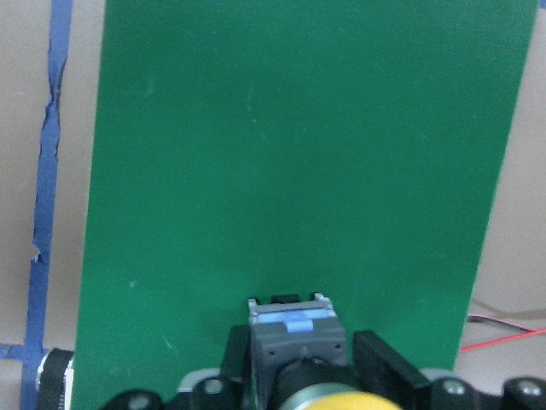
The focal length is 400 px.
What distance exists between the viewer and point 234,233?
0.480 ft

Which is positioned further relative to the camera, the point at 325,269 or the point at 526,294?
the point at 526,294

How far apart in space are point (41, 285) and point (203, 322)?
0.123 m

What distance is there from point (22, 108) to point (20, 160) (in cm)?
2.7

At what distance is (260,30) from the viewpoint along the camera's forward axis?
5.35 inches

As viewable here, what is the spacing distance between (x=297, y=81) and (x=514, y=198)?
0.532 ft

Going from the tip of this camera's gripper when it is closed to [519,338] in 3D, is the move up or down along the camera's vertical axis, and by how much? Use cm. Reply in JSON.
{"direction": "down", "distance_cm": 2.4}

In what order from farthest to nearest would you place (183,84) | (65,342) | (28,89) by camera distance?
(65,342) → (28,89) → (183,84)

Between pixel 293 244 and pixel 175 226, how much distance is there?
4.4 cm

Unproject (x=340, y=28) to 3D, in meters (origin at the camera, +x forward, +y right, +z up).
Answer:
(0.138, 0.023, 0.061)

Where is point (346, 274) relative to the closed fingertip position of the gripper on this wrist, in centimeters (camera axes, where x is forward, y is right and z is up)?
(-0.8, 1.6, 3.1)

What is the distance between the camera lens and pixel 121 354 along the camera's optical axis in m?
0.151

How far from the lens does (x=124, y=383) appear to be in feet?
0.502

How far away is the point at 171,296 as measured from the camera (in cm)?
14.9

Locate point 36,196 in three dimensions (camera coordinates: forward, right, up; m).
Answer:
(0.212, -0.128, 0.004)

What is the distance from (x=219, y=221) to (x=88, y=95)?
0.117 meters

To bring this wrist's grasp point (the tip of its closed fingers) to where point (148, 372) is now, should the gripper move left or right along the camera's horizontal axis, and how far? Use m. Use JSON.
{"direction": "left", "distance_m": 0.061}

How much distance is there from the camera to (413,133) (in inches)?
5.69

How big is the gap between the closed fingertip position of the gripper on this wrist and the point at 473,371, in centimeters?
14.5

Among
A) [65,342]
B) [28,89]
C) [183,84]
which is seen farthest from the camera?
[65,342]

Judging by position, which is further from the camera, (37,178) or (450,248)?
(37,178)

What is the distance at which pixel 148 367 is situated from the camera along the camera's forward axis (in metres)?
0.153

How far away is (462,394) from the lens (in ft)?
0.346

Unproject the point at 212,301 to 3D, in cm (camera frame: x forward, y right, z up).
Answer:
(15.0, -2.3, -3.6)

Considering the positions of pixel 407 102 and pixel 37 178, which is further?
pixel 37 178

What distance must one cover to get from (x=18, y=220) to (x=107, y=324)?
0.348 ft

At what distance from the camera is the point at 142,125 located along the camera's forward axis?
13.8 centimetres
